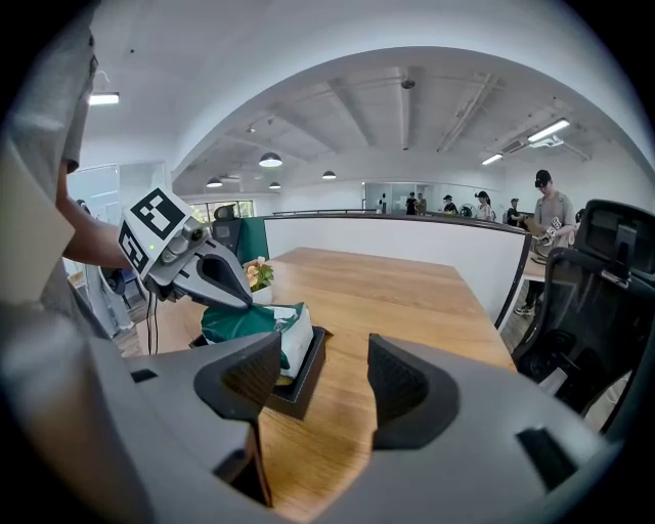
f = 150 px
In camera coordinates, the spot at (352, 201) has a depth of 571 centimeters.
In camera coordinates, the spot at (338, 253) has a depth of 98 centimeters.
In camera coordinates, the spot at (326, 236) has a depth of 105 centimeters.
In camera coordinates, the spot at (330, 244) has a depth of 105 centimeters.
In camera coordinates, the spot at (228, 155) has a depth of 414 centimeters.
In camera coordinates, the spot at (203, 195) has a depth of 437 centimeters.
